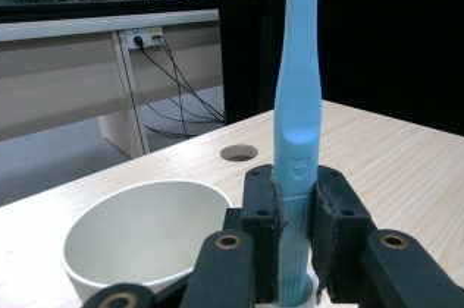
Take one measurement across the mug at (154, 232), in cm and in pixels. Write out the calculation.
Actual size ~ 7.4 cm
Edges: (70, 278), (225, 195)
Size in the image = sqrt((225 - 70)**2 + (278 - 195)**2) = 176 px
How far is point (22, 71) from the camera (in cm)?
117.7
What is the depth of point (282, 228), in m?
0.084
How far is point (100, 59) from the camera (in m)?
1.351
